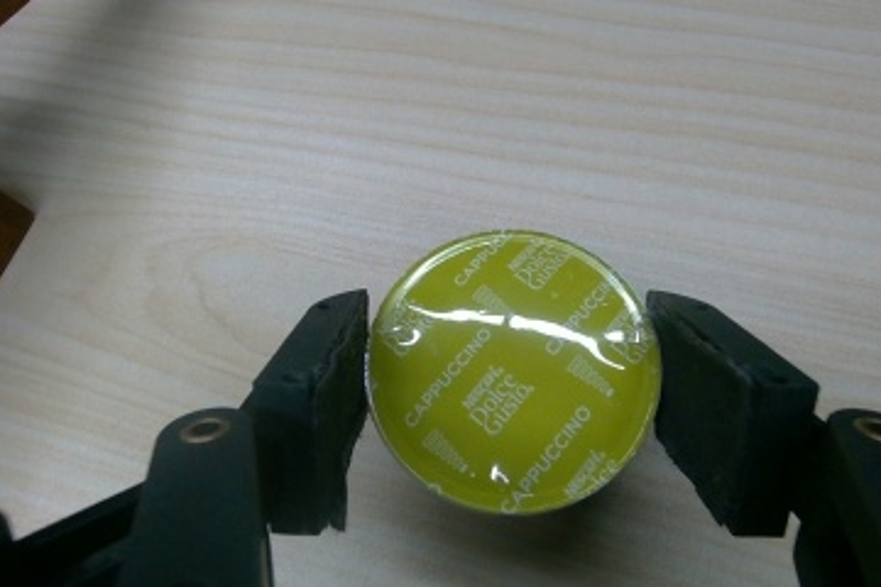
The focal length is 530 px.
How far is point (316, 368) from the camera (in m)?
0.068
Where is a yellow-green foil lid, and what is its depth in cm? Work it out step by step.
Pixel: (515, 363)
Endpoints: (370, 372), (659, 372)
Size in pixels = 659 - 370 = 289 px
Real size ≈ 4.5 cm
Depth = focal length * real size / size in pixels = 530 * 4.5 / 289 = 8.3 cm
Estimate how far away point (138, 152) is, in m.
0.164
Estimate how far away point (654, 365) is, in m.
0.082
